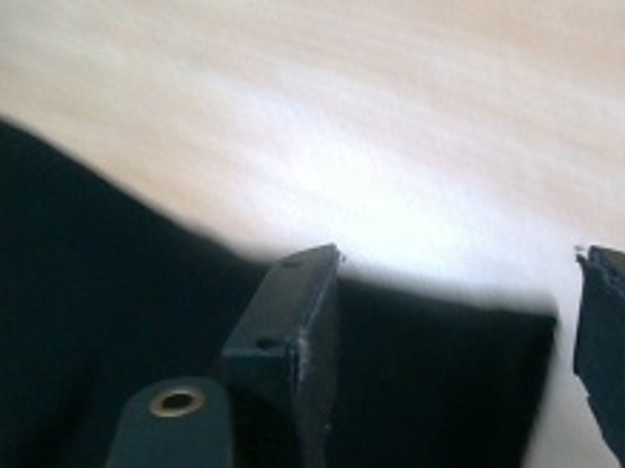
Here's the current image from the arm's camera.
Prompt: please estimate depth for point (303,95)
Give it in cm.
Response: Point (303,95) sits about 20.7 cm away.

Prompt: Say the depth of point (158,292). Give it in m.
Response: Maybe 0.173 m.

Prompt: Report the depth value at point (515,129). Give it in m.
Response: About 0.180 m.

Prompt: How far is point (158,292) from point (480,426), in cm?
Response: Estimated: 9.2 cm.

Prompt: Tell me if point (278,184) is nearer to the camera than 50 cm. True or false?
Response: true

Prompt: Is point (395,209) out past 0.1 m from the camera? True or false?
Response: true

